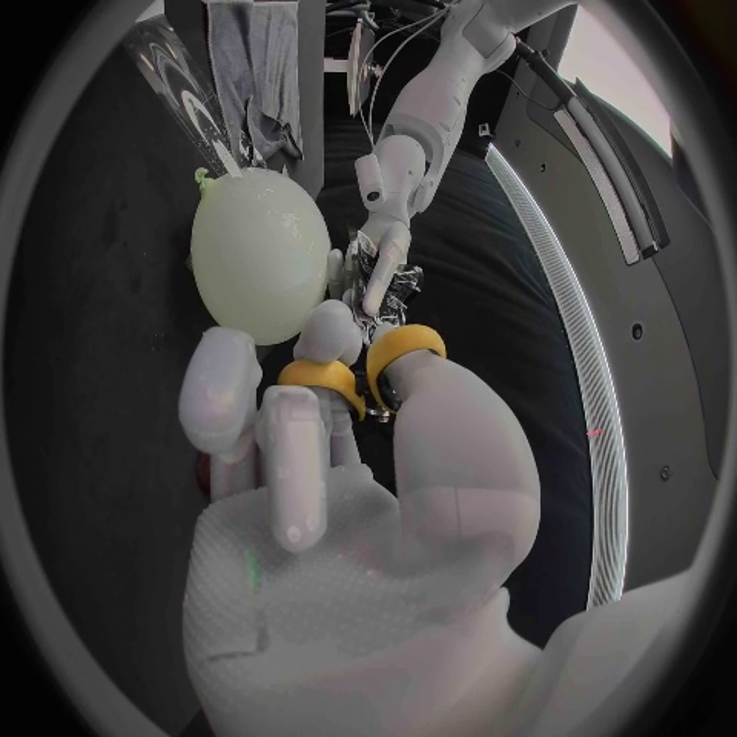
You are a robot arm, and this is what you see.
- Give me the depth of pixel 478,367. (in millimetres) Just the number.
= 943
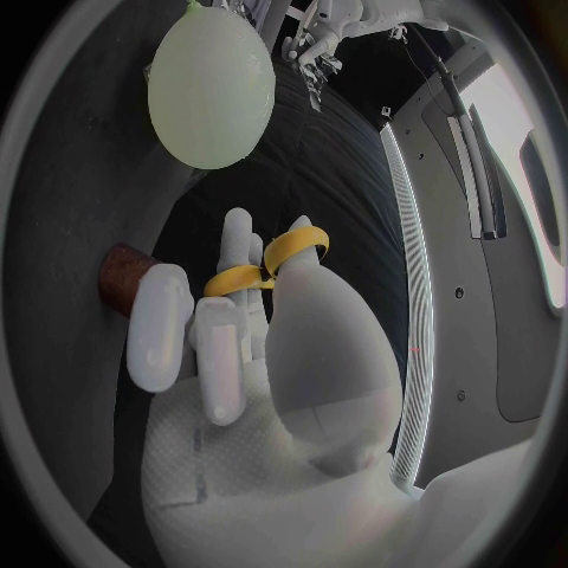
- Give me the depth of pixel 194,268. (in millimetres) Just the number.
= 621
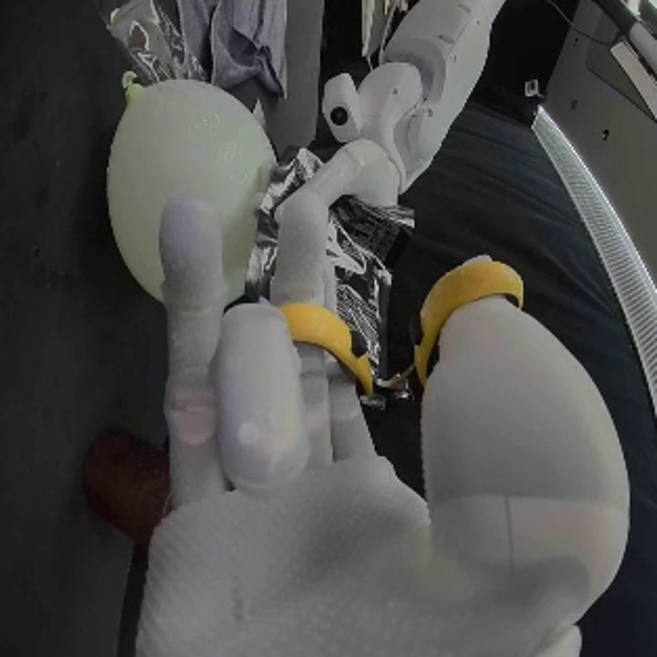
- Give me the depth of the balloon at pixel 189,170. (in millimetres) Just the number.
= 176
